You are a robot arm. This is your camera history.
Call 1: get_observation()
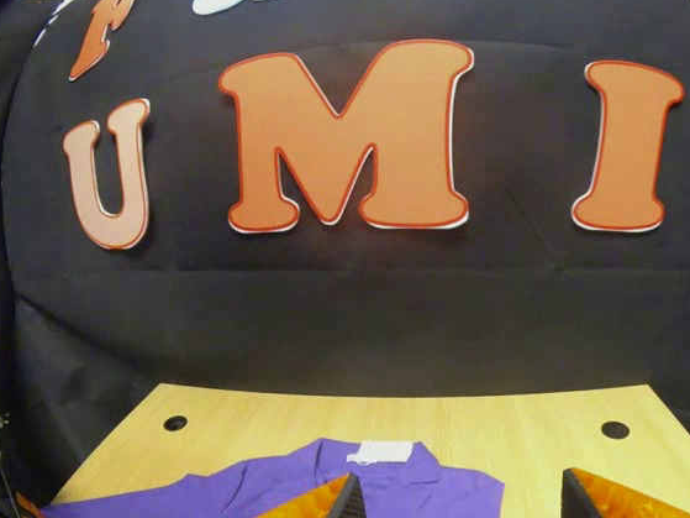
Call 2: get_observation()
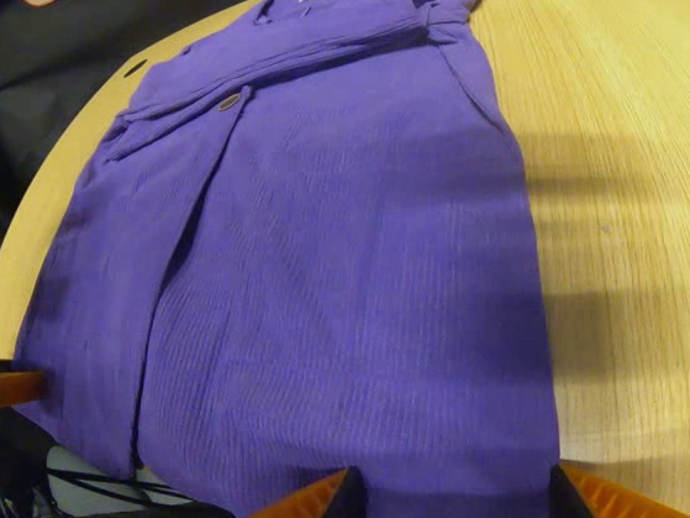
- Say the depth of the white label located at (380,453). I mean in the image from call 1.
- 54 centimeters
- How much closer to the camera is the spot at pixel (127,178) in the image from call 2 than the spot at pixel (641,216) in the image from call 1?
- 19 centimeters
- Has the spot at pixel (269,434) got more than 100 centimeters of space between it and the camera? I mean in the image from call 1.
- no
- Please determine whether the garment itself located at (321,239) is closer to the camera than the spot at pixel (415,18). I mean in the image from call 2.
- yes
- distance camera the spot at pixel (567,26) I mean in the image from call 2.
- 23 centimeters
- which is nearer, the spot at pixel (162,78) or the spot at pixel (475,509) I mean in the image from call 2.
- the spot at pixel (475,509)
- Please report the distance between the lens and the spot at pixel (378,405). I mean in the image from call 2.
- 14 centimeters
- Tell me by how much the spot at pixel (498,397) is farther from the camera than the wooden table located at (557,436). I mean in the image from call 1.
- 15 centimeters
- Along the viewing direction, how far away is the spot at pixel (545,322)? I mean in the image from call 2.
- 14 centimeters
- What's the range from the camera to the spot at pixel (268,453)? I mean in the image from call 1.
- 58 centimeters
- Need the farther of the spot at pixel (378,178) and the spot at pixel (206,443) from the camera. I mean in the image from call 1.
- the spot at pixel (206,443)
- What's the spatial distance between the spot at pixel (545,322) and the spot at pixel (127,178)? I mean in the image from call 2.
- 30 centimeters
